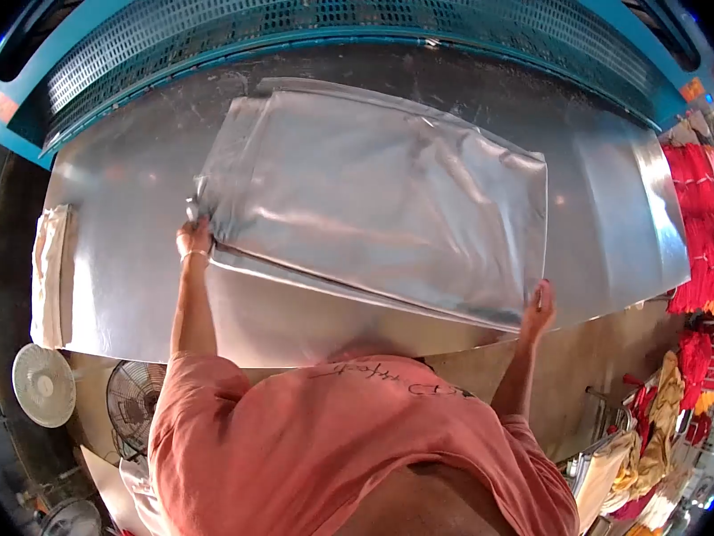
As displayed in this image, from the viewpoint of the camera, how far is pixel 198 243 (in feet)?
1.471

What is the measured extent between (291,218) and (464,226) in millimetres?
345

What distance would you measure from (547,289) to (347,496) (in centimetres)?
50.9

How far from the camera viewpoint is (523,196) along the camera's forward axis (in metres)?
0.540

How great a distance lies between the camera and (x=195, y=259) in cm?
41.8

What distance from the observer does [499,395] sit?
0.403 metres

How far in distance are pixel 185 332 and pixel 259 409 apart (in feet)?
0.717

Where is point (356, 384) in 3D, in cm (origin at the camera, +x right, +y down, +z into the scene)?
(0.0, 11.4, 25.3)

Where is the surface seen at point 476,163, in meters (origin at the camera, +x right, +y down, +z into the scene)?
(0.263, -0.230, 0.536)

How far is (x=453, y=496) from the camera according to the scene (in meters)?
0.144

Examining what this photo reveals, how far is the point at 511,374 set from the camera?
406mm

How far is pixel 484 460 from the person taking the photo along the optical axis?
177 mm

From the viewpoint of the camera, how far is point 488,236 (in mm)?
528

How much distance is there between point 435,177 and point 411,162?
0.059 m

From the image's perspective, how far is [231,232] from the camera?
1.650 feet

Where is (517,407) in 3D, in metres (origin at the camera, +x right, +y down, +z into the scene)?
(0.271, 0.233, 0.362)
